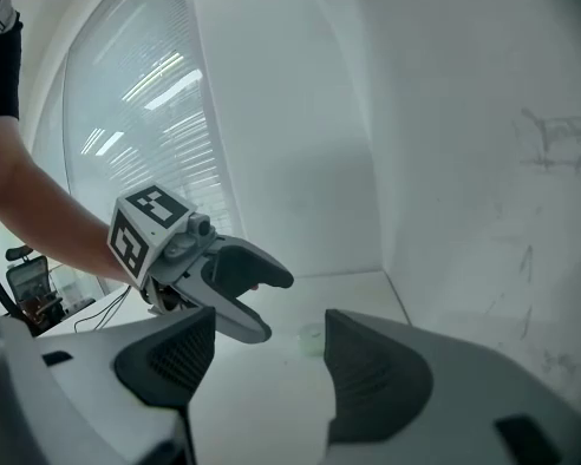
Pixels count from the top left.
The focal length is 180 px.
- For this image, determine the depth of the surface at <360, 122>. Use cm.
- 30.0 centimeters.
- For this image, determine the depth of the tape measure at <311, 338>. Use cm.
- 24.5 centimeters.
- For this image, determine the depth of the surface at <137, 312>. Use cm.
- 35.6 centimeters.
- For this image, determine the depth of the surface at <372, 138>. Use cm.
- 27.8 centimeters.
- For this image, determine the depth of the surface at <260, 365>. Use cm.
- 20.8 centimeters.
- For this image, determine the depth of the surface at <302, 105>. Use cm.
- 30.9 centimeters.
